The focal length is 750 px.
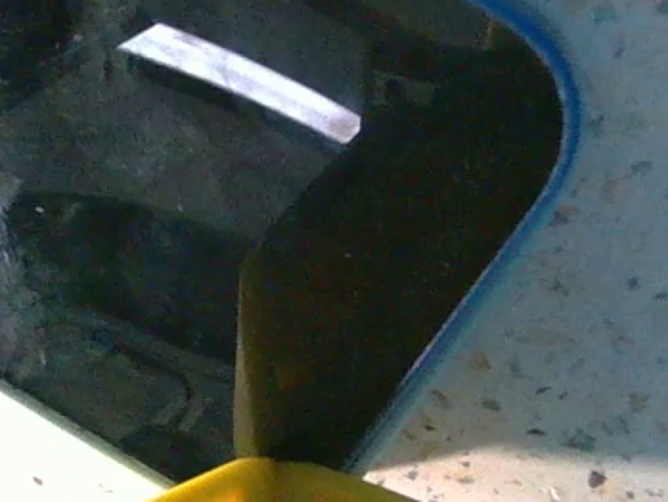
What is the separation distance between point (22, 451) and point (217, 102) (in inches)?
2.59

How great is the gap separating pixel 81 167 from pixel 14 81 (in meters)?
0.013

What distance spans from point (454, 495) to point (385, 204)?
0.139 ft

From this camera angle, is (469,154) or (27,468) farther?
(27,468)

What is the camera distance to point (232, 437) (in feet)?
0.328

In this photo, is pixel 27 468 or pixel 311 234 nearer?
pixel 311 234

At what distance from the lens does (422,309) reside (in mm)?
86

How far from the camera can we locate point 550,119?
7.8 cm

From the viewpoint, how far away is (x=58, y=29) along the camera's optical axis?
0.082m

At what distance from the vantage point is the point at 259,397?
96 mm

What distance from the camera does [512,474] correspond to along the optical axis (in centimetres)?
9.8

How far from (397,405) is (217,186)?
35 mm

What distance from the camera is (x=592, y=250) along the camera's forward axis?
85 mm

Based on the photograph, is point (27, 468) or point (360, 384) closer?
point (360, 384)

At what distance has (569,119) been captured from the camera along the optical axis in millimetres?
79

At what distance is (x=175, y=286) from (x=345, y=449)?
0.030 metres

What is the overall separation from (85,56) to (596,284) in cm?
6.3

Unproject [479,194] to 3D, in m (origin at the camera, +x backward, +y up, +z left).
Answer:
(-0.081, 0.006, -0.015)

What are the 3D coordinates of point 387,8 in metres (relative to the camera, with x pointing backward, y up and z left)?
(-0.075, 0.024, -0.005)

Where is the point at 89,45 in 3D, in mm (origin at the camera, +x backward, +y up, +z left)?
(-83, 24, 28)

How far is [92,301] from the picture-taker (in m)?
0.096
